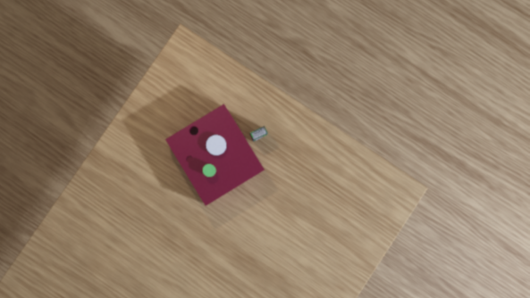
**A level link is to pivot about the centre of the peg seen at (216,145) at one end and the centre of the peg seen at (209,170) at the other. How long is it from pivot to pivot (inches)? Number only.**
2.4

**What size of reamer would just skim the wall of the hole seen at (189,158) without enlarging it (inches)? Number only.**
0.6

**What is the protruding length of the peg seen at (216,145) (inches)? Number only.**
0.4

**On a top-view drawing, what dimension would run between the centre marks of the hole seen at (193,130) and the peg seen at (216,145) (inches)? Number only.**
2.5

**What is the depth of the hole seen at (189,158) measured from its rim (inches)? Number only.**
0.2

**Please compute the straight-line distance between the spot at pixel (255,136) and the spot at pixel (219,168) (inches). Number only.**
4.5

